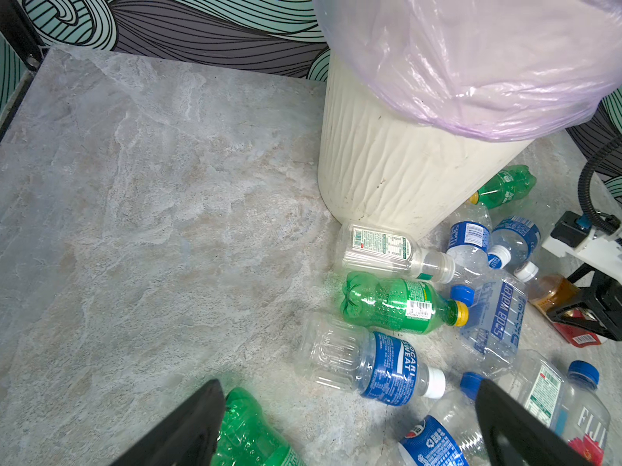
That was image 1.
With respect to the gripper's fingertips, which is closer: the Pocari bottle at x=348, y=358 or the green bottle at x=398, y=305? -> Pocari bottle
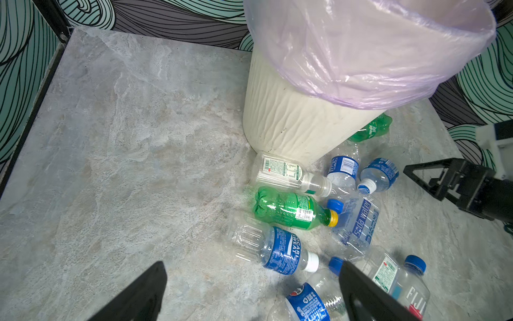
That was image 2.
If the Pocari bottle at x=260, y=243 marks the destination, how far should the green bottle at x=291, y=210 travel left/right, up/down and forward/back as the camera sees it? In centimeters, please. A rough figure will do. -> 5 to the left, 4 down, 3 back
